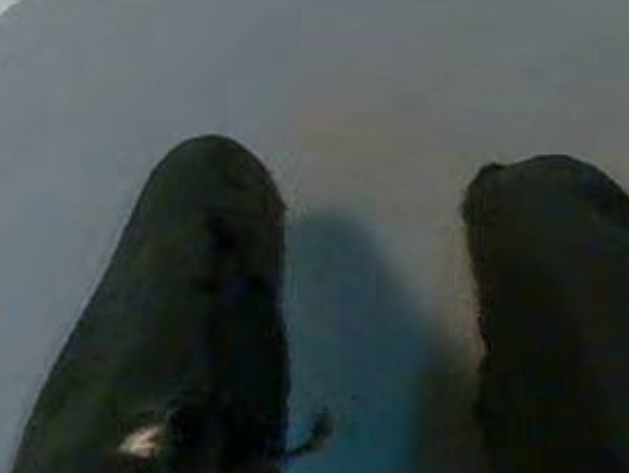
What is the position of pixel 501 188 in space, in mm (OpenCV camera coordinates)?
(17, -4, 84)

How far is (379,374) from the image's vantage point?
100mm

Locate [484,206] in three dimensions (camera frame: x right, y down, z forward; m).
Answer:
(0.015, -0.003, 0.084)

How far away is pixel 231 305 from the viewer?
0.071 metres

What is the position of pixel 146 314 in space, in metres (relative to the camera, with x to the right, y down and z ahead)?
(-0.012, 0.006, 0.069)

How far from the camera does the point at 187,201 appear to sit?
8.1 cm

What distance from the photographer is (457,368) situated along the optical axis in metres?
0.096

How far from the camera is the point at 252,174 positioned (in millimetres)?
88

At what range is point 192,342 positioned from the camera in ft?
0.218

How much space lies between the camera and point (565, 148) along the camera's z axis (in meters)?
0.106

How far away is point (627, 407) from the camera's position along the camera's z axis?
65 mm

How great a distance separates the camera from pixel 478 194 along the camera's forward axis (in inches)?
3.35
